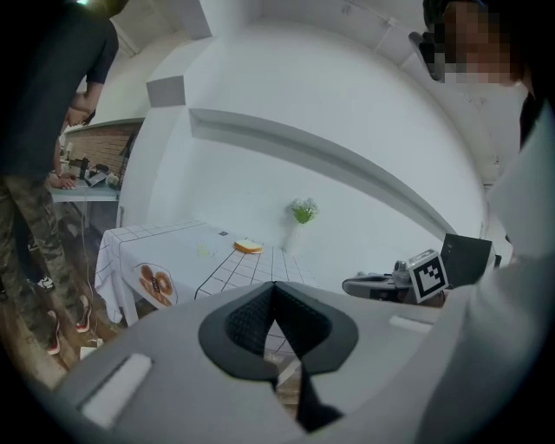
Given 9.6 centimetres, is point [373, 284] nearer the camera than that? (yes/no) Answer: No
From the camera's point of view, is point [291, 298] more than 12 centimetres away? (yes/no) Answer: No
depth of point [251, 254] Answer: 61.0 centimetres
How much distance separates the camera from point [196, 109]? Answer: 61.3 centimetres
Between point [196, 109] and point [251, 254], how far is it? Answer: 96.7 centimetres
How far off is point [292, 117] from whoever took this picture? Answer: 61.8 centimetres
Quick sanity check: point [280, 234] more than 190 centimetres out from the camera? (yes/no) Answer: No
